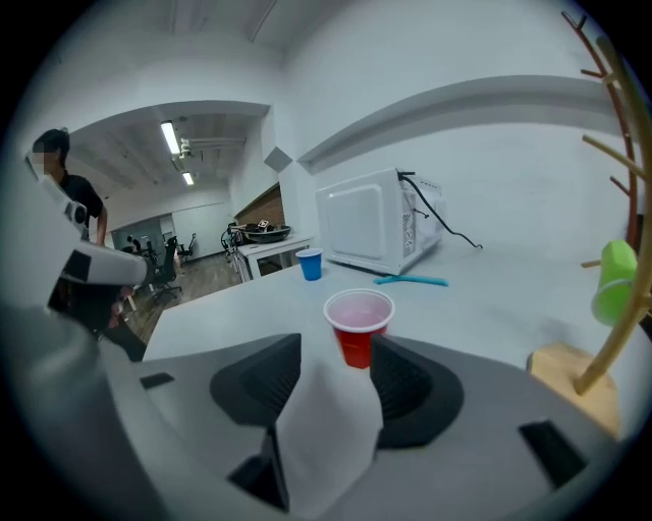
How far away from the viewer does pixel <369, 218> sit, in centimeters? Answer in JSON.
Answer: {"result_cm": 35.5}
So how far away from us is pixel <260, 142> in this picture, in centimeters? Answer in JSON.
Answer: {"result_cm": 201.7}
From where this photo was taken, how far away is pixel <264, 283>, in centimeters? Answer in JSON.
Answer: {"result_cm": 43.3}
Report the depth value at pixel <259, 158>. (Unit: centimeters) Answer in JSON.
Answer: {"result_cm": 215.2}
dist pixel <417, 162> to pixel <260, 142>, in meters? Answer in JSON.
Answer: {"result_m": 2.474}
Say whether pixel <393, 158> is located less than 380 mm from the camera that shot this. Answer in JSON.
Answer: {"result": false}
